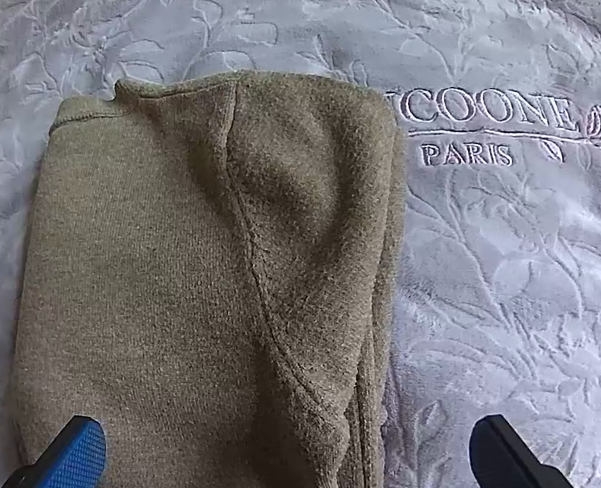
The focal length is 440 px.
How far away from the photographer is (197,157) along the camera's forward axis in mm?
222

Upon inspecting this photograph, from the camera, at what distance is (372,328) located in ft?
0.61

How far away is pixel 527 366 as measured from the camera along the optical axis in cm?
19.1

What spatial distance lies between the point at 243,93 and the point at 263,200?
0.07m

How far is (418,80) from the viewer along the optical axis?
0.27m

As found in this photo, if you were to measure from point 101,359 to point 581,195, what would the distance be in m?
0.29

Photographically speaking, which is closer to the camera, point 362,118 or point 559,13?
point 362,118

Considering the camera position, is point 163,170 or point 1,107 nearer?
point 163,170

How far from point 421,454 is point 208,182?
0.17 meters

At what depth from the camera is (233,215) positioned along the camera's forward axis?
20.1 centimetres

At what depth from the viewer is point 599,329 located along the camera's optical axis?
19.3 cm

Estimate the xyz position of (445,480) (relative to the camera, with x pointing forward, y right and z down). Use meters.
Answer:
(0.185, 0.074, 0.115)

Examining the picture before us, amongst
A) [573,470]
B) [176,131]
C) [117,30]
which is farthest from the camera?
[117,30]

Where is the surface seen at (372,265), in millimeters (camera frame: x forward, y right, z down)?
(178, 30, 8)

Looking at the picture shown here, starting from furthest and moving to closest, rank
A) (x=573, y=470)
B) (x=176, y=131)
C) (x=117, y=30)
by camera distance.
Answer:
1. (x=117, y=30)
2. (x=176, y=131)
3. (x=573, y=470)

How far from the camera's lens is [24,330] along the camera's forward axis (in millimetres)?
200

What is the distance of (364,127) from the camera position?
7.70 inches

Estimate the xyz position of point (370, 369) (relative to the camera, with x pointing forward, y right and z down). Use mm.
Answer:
(177, 30, 52)

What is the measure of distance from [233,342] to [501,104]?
0.22 metres

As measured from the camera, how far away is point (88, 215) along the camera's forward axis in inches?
8.71

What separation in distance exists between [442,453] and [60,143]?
296mm

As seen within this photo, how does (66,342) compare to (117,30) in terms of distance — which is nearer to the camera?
(66,342)

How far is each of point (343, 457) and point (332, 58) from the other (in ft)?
0.80
